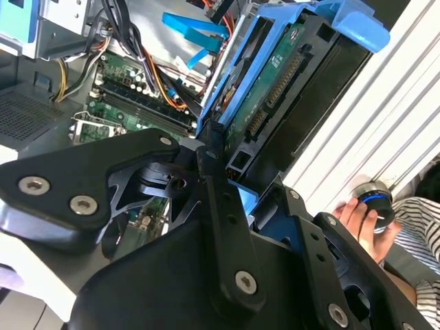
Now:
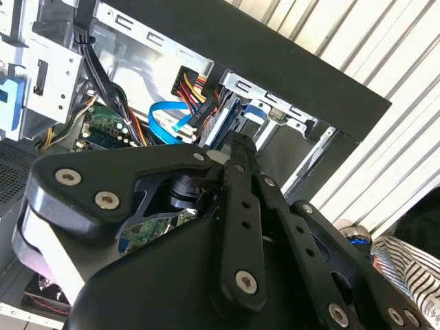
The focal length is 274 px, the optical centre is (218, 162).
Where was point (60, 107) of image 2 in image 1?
[77, 16]
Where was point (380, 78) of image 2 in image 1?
hidden
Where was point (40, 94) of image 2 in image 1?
[57, 2]
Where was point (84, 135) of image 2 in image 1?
[98, 83]
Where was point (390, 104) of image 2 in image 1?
out of view
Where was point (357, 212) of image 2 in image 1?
[375, 167]
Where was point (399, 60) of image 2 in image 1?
out of view
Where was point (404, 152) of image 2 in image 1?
[424, 97]
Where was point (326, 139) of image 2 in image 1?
hidden
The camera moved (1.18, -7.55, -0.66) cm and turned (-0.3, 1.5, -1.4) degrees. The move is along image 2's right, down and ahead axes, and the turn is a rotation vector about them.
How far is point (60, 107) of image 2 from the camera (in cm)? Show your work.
Same point in image 1: (77, 16)
Lens distortion: small
Without the rotation = (77, 16) rotated by (0.3, -1.5, 1.4) degrees = (71, 9)
Parallax in y = 9 - 107 = -98 px
Pixels from centre = 9 - 162 = -153 px
Depth = (focal length * move down - pixels from centre * move ahead) / parallax = (274 * (-7.55) - (-153) * (-0.66)) / (-98) = (-2068.7 - 100.98) / (-98) = -2169.68 / (-98) = 22.1 cm
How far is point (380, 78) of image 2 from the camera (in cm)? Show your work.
Same point in image 1: hidden, so can't triangulate
Depth by eye ≈ 35.8 cm
